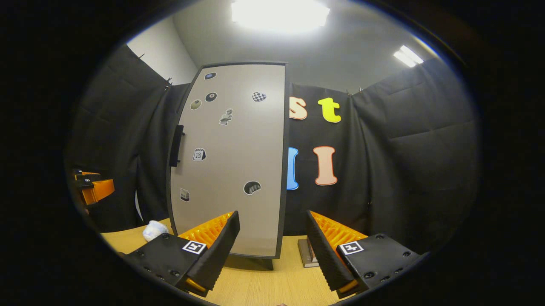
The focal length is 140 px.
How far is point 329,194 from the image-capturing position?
89.8cm

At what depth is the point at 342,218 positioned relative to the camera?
0.71 metres

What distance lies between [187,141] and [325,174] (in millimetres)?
887

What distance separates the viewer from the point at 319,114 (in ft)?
3.23

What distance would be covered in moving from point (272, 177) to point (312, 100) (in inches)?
36.80

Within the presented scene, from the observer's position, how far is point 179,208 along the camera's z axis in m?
0.34

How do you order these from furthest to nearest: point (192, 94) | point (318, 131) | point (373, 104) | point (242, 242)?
point (318, 131) → point (373, 104) → point (192, 94) → point (242, 242)

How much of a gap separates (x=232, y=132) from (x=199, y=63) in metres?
2.63

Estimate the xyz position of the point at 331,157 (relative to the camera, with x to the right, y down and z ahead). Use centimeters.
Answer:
(43.5, 0.9, 93.8)

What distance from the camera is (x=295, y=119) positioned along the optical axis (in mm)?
1004

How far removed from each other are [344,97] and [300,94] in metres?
0.39

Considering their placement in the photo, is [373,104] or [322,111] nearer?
[373,104]

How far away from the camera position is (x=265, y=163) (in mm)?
370

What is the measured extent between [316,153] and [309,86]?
69.4 cm

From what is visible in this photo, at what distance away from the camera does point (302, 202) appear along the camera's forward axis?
0.95m

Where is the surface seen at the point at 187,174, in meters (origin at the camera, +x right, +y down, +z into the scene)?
(-0.266, 0.066, 0.359)

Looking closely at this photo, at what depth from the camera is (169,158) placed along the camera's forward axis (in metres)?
0.33

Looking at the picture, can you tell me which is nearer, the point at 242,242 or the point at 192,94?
the point at 242,242

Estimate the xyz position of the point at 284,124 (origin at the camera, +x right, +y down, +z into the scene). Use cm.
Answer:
(3.4, -10.5, 38.4)

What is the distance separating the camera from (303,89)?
103.3 cm

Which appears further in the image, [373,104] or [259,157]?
[373,104]

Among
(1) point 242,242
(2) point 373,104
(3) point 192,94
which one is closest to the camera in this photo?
(1) point 242,242

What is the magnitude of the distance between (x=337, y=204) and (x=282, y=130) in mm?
735
